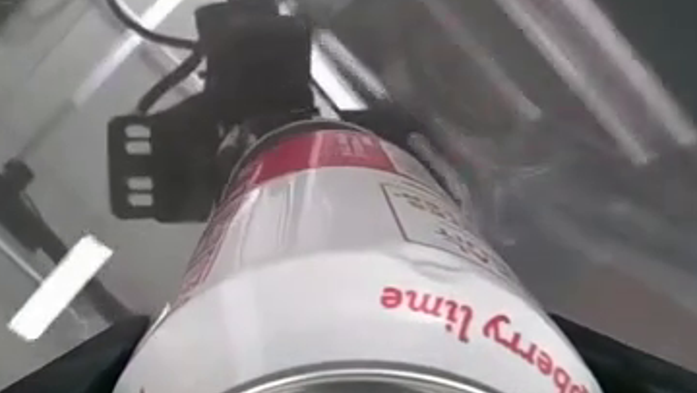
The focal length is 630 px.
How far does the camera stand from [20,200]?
0.18 meters

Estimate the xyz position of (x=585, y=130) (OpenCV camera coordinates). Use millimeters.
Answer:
(77, -21, 217)

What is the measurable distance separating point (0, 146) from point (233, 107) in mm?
71

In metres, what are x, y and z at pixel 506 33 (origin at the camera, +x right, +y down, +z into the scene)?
(0.047, -0.050, 0.202)

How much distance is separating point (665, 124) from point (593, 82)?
0.03m

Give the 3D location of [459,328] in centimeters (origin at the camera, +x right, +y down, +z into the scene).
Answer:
(1.2, 1.5, 7.0)

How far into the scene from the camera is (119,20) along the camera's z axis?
17.7 centimetres

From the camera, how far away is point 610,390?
0.267ft

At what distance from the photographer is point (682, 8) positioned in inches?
8.53

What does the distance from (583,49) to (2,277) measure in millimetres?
198

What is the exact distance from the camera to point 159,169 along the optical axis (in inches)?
7.39

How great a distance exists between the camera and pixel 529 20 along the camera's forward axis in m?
0.20

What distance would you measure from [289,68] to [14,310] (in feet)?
0.38

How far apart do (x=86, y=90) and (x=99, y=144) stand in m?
0.02

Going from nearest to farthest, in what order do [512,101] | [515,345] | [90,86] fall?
[515,345], [90,86], [512,101]

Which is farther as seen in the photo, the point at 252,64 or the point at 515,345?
the point at 252,64

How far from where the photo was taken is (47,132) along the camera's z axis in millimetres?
180

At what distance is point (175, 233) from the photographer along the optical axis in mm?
192

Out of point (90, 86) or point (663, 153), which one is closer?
point (90, 86)

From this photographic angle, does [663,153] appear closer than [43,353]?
No

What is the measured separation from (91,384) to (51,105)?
5.16 inches

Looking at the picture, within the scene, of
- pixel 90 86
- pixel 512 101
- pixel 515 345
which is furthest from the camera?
pixel 512 101

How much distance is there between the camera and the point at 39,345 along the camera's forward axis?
0.629 feet
